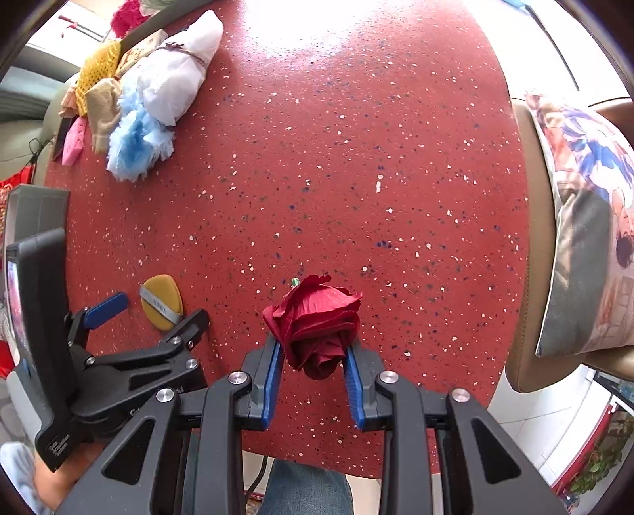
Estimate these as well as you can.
<question>Compared with the surface at (372, 352), is the surface at (178, 94) farther from the camera?
a) Yes
b) No</question>
<answer>a)</answer>
<question>Compared with the surface at (501, 359), is the surface at (258, 355) farther from the camera?
a) No
b) Yes</question>
<answer>a)</answer>
<question>Looking at this photo, what's the depth of the surface at (167, 284)?
a) 11.7 centimeters
b) 27.2 centimeters
c) 17.8 centimeters
d) 7.7 centimeters</question>
<answer>c)</answer>
